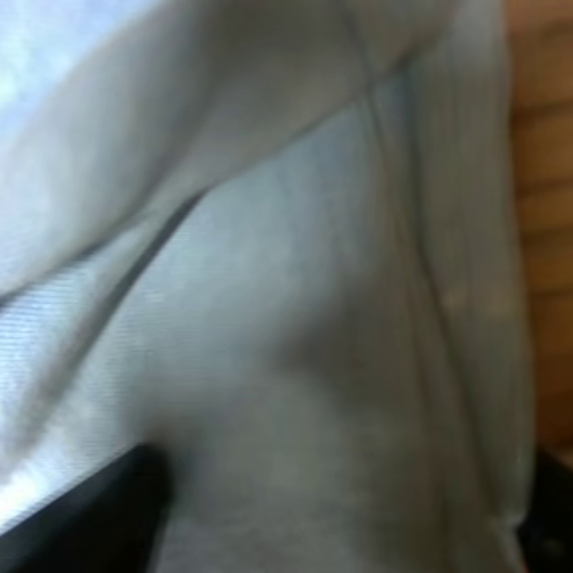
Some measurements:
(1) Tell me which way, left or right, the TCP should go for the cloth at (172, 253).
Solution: Pretty sure it's left.
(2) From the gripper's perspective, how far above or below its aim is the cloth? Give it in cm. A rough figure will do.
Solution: Around 4 cm up, I think.
